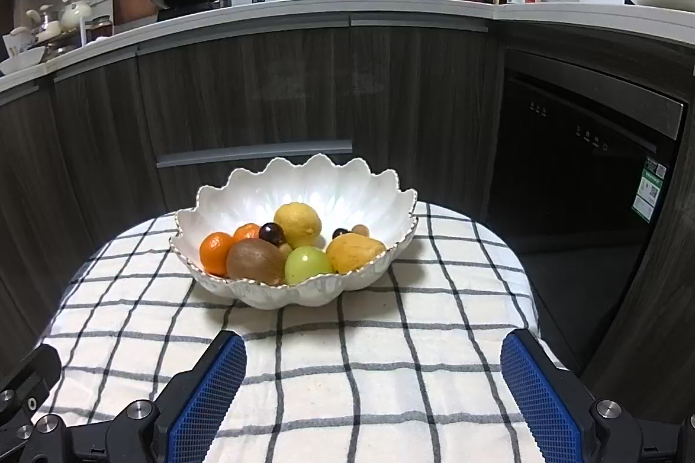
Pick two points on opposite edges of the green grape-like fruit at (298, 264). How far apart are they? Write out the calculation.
Actual size ≈ 4.4 cm
Edges: (284, 270), (325, 256)
Apparent size = sqrt((325 - 284)^2 + (270 - 256)^2) = 43 px
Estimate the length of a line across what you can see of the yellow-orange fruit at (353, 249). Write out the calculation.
Actual size ≈ 5.0 cm
Edges: (330, 264), (372, 238)
Apparent size = sqrt((372 - 330)^2 + (264 - 238)^2) = 49 px
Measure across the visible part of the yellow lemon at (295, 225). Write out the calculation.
Actual size ≈ 4.5 cm
Edges: (283, 233), (317, 213)
Apparent size = sqrt((317 - 283)^2 + (233 - 213)^2) = 39 px
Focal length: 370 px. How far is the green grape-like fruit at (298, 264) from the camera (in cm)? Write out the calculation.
Distance from the camera = focal length * actual size / apparent size = 370 * 4.4 / 43 = 37.9 cm
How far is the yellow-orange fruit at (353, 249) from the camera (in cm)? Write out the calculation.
Distance from the camera = focal length * actual size / apparent size = 370 * 5.0 / 49 = 37.8 cm
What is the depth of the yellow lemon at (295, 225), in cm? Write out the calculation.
Distance from the camera = focal length * actual size / apparent size = 370 * 4.5 / 39 = 42.7 cm
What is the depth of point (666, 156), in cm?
35.9
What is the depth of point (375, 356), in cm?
31.3
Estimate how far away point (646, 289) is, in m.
0.418
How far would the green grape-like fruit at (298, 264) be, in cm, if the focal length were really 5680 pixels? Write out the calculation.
Distance from the camera = focal length * actual size / apparent size = 5680 * 4.4 / 43 = 581.2 cm
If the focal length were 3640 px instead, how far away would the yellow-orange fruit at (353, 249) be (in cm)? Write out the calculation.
Distance from the camera = focal length * actual size / apparent size = 3640 * 5.0 / 49 = 371.4 cm
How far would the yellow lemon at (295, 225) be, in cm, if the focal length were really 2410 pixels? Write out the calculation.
Distance from the camera = focal length * actual size / apparent size = 2410 * 4.5 / 39 = 278.1 cm
